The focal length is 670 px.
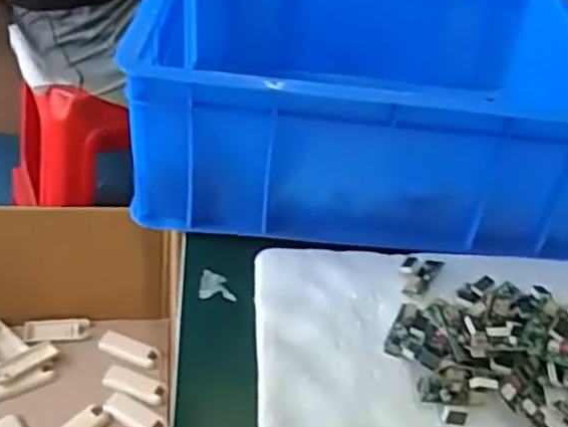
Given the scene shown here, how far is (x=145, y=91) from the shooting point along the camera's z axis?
15.58 inches

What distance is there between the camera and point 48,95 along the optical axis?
3.594 ft

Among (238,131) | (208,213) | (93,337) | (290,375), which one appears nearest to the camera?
(290,375)

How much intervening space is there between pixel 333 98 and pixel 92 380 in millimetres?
883

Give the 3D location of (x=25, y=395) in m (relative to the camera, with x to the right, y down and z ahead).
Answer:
(-0.402, 0.282, 1.107)

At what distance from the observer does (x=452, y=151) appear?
0.424 metres

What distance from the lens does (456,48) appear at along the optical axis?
24.50 inches

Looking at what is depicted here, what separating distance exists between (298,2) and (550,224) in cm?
30.5

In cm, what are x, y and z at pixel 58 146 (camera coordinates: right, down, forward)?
(-37.6, -11.4, 114.6)

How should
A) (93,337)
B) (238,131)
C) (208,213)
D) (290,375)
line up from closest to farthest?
1. (290,375)
2. (238,131)
3. (208,213)
4. (93,337)

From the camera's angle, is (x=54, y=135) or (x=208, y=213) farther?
(x=54, y=135)

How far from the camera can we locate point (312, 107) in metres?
0.400

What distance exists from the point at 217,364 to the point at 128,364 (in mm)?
810

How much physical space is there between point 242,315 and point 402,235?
5.15 inches

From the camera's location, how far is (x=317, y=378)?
374 millimetres

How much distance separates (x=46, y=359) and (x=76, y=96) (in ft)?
1.412

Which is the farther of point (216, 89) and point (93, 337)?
point (93, 337)

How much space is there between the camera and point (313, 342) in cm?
39.3

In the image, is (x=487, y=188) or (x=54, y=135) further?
(x=54, y=135)

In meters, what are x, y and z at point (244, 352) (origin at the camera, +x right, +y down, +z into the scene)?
(-0.023, 0.082, 0.406)

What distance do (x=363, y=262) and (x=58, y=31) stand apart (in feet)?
2.542

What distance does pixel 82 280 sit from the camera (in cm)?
117.2

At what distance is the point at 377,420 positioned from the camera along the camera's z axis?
356 mm
